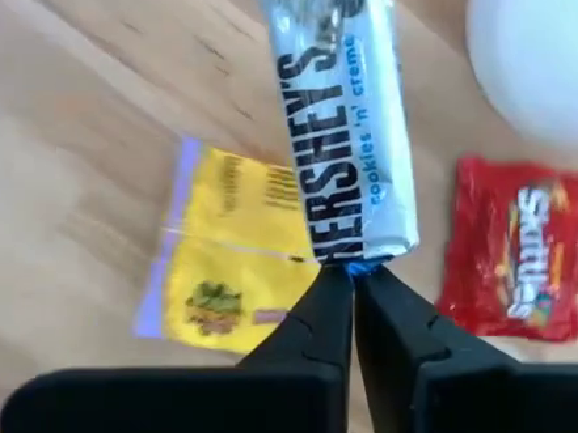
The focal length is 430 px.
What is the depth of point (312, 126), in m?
0.10
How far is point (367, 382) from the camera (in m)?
0.09
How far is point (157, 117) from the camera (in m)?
0.17
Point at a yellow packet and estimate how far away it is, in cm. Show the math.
Position in the image: (233, 268)
Opposite edges: (213, 349), (262, 164)
Size in the image = sqrt((262 - 213)^2 + (349 - 164)^2) = 191 px
Real size ≈ 8.0 cm
Depth = focal length * real size / size in the image = 430 * 8.0 / 191 = 18.0 cm
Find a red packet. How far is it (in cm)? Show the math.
Position in the image: (534, 211)
Opposite edges: (513, 335), (538, 165)
Size in the image = sqrt((538 - 513)^2 + (335 - 165)^2) = 172 px
Real size ≈ 7.7 cm
Depth = focal length * real size / size in the image = 430 * 7.7 / 172 = 19.2 cm
